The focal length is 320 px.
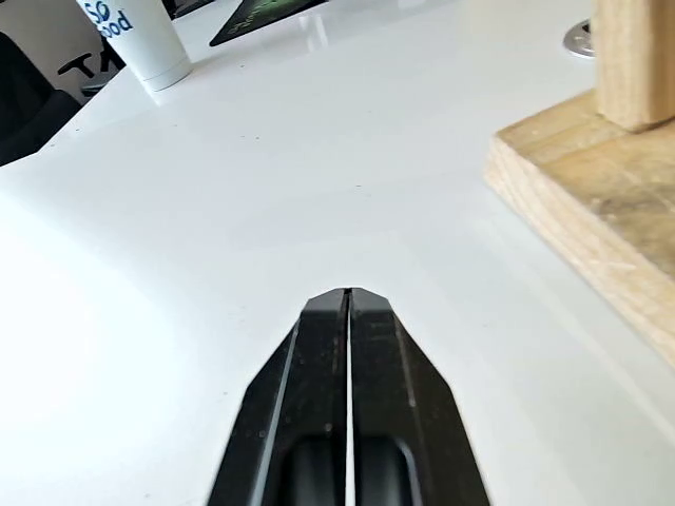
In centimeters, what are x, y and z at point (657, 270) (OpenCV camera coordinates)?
(8.0, -0.2, 8.1)

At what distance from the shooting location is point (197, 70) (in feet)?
1.358

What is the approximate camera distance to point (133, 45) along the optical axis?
373 mm

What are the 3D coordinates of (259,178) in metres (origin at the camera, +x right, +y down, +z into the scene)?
(-0.054, -0.062, 0.203)

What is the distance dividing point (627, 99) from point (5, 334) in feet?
1.074

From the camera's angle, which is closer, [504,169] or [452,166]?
[504,169]

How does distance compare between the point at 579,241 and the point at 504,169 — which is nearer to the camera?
the point at 579,241

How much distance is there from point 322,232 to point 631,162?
11.7 centimetres

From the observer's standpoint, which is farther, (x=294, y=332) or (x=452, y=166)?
(x=452, y=166)

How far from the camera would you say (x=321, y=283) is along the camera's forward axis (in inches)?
5.41

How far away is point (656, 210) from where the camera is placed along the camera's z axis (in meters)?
0.090

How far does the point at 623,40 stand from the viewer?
10.0cm

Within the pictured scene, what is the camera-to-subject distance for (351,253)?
142mm

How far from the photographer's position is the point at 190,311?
15.2cm

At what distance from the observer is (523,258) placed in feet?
0.380

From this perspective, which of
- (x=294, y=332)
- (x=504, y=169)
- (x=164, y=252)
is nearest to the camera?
(x=294, y=332)

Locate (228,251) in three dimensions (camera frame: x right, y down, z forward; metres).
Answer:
(-0.062, -0.013, 0.170)

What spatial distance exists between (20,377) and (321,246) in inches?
6.72

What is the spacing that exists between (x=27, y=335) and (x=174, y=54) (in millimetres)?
381

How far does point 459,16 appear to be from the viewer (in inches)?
10.04

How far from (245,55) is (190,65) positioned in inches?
3.69

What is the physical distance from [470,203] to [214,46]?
50.5 cm

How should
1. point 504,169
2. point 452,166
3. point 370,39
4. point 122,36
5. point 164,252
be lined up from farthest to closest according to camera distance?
point 122,36 > point 370,39 > point 164,252 > point 452,166 > point 504,169
